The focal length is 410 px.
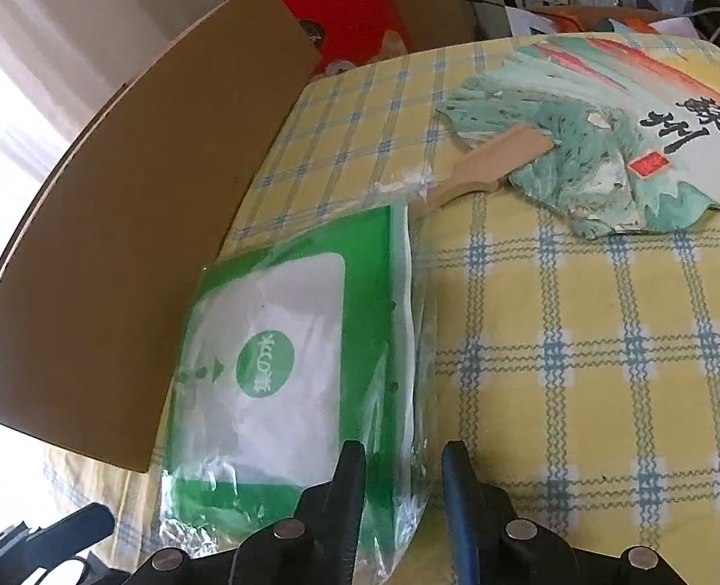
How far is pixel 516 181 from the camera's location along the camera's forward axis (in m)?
0.165

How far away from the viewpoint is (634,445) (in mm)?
97

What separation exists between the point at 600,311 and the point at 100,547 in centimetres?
28.5

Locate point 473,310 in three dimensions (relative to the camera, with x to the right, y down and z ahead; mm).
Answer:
(43, 6, 149)

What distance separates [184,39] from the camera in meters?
0.216

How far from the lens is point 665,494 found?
0.275ft

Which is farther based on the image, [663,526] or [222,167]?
[222,167]

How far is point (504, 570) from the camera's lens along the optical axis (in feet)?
0.200

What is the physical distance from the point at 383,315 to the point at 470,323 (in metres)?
0.033

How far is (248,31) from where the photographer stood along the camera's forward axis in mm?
271

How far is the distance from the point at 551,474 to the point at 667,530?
44 mm

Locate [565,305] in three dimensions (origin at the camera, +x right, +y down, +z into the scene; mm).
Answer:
(74, 3, 133)

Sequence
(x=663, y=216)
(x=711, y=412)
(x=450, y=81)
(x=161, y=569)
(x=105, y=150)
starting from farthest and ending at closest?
(x=450, y=81)
(x=105, y=150)
(x=663, y=216)
(x=711, y=412)
(x=161, y=569)

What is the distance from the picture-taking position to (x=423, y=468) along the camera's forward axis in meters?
0.120

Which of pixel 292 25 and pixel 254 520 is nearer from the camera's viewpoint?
pixel 254 520

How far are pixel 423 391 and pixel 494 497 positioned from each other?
54 mm

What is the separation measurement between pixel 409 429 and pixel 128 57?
613 mm

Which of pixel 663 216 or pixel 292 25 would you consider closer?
pixel 663 216

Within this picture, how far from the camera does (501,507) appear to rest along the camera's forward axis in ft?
0.267

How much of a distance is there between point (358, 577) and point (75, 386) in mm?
150

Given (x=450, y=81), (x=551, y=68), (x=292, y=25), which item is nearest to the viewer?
(x=551, y=68)

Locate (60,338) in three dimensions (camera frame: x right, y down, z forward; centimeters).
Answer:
(-14.0, 1.5, 15.0)

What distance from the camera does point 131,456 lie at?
172 mm
